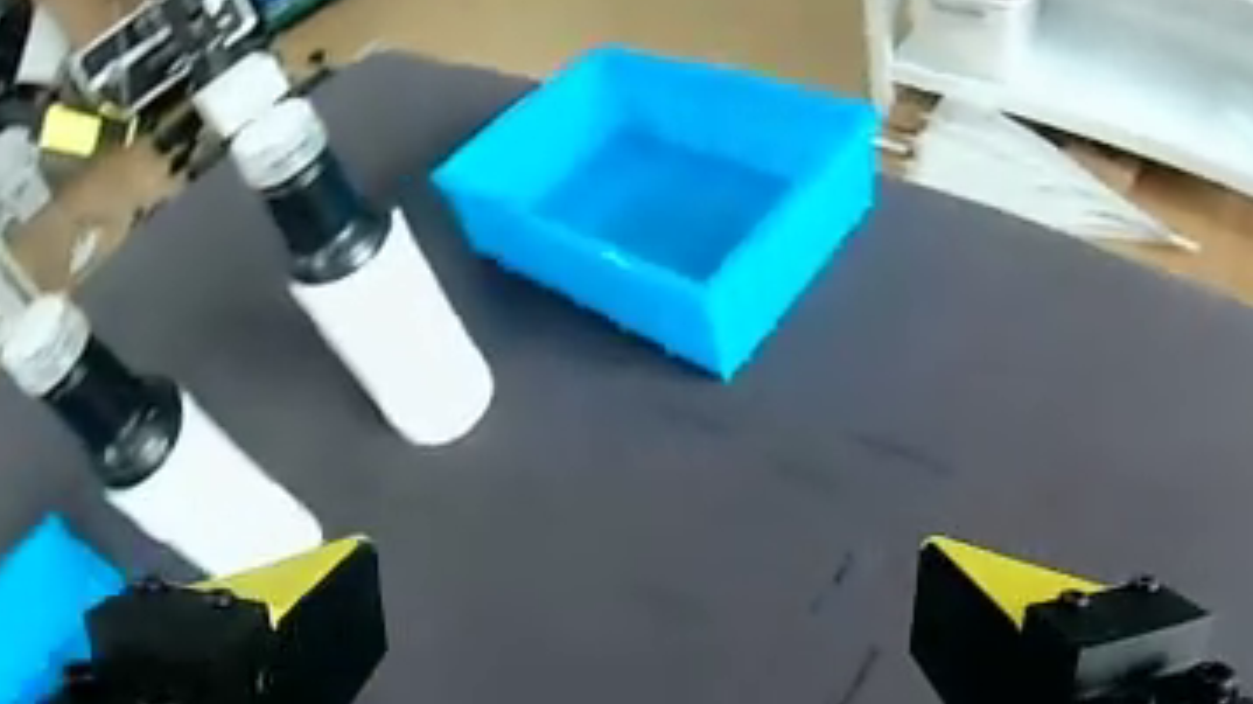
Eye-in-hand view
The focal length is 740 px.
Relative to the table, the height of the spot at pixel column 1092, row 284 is 0 cm.
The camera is 31 cm above the table.
